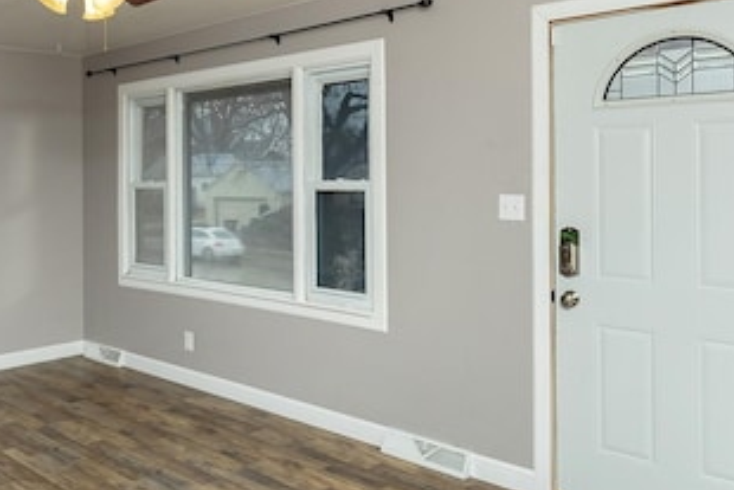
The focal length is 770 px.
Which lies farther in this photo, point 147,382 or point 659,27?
point 147,382

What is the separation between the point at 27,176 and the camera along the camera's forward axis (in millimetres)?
5503

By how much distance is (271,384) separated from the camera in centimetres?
474

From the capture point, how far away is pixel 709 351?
10.9ft

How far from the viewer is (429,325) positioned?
402 cm

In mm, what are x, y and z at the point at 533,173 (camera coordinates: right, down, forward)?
(712, -316, 3643)

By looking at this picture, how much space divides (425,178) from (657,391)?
140 centimetres

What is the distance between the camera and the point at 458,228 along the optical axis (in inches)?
154

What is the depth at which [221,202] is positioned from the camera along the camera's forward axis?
522 cm

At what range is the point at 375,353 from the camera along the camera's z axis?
425 centimetres

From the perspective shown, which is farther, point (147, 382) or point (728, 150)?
point (147, 382)

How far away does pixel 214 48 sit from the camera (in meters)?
4.89

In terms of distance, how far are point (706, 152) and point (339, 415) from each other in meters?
2.25

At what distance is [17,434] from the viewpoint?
13.3ft

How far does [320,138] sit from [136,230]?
1919 mm

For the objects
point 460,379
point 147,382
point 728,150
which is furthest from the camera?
point 147,382

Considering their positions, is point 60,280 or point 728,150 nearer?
point 728,150

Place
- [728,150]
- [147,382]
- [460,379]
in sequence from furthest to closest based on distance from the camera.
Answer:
[147,382], [460,379], [728,150]

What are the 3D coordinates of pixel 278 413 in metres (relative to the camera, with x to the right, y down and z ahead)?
(-0.55, 1.03, 4.68)

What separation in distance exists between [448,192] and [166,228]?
7.59 feet

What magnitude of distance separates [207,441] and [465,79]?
7.60ft

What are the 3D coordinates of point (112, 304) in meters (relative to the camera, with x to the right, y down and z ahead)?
(-1.97, 0.46, 5.71)

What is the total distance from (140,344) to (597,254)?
133 inches
